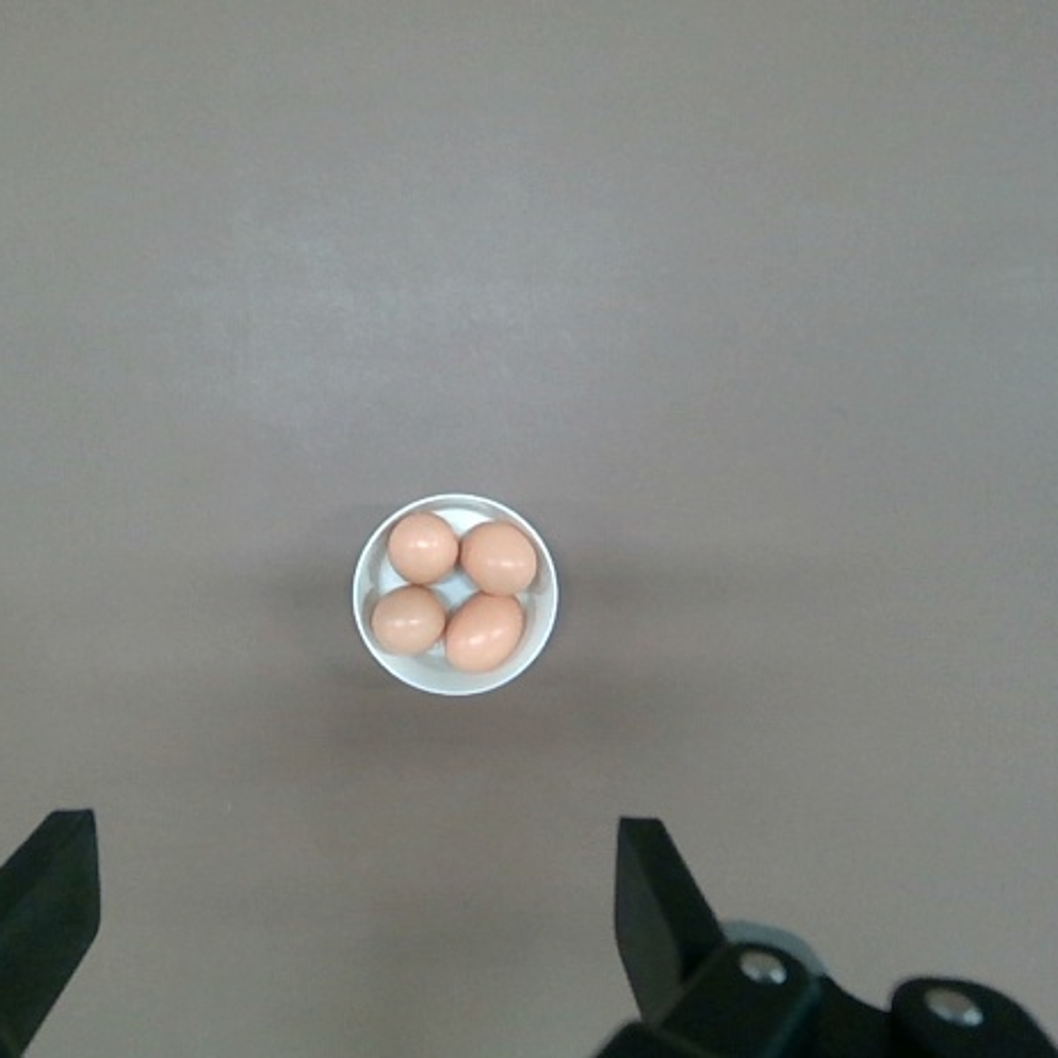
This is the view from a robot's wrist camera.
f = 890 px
Q: If a gripper can open just wide enough to grasp the bowl located at [425, 671], can it open wide enough to grasp the egg located at [486, 630]?
[A] no
[B] yes
A: B
Q: If you rescaled a life-size picture of the bowl located at [425, 671] to the real size of the egg located at [486, 630], would it get bigger?
[A] no
[B] yes
A: A
